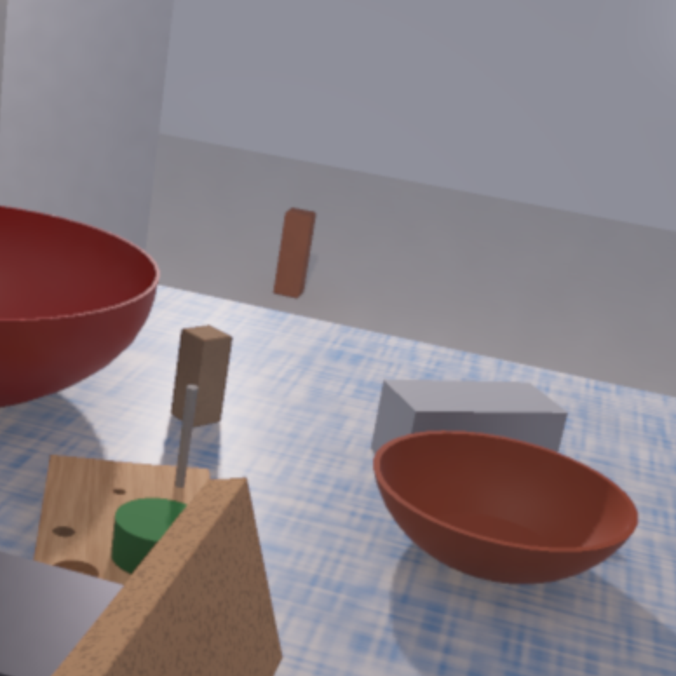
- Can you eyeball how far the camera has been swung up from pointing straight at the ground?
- Approximately 72 degrees.
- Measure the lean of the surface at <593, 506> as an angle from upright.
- Approximately 32 degrees.
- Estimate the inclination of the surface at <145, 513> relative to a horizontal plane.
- Approximately 0 degrees.
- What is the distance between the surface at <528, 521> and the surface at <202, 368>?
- Approximately 184 mm.
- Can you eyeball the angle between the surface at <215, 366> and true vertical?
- Approximately 0 degrees.
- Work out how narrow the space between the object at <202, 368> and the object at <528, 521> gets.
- Approximately 111 mm.
